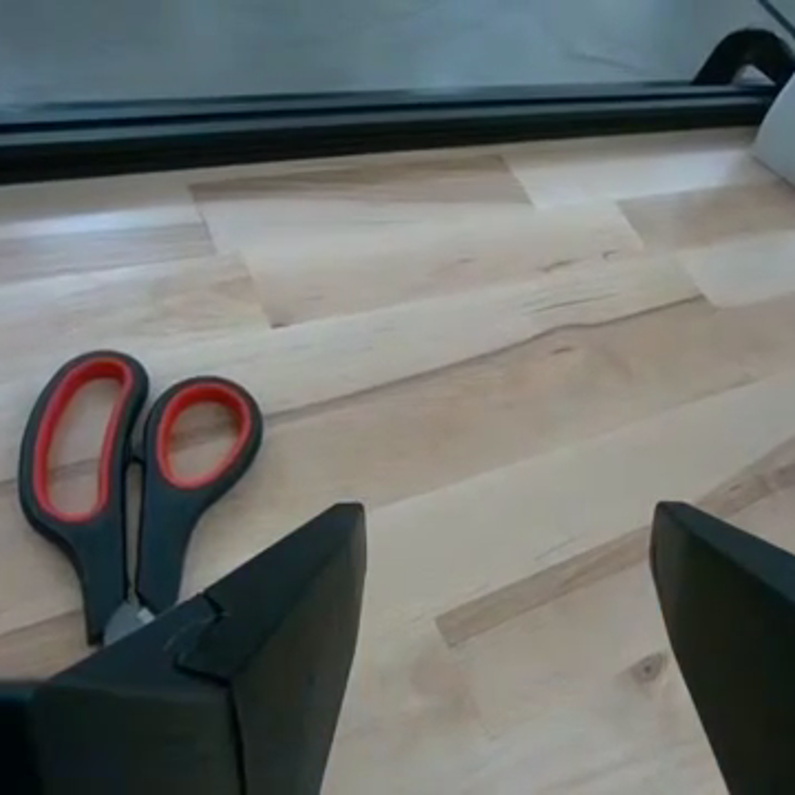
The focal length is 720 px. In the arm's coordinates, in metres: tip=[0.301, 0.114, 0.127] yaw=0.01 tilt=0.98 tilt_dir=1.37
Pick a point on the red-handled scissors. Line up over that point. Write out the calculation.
Red-handled scissors: pixel (87, 533)
Going straight down, the gripper lands at: (347, 711)
Error right in the image ≈ -0.087 m
Error up in the image ≈ 0.045 m
Image right, in the arm's axes = (cos(yaw), sin(yaw)) = (cos(0.01), sin(0.01)) = (1.000, 0.010)
Image up, in the arm's axes = (-sin(yaw), cos(yaw)) = (-0.010, 1.000)
Move = error right × image right + error up × image up = -0.087 × (1.000, 0.010) + 0.045 × (-0.010, 1.000) = (-0.087, 0.044) m
Target = tip + move = (0.301, 0.114) + (-0.087, 0.044) = (0.214, 0.158) m
Length of the move = √((-0.087)² + 0.044²) = 0.097 m
Lined up already (within 0.02 m)? 0.097 ≥ 0.02, so no
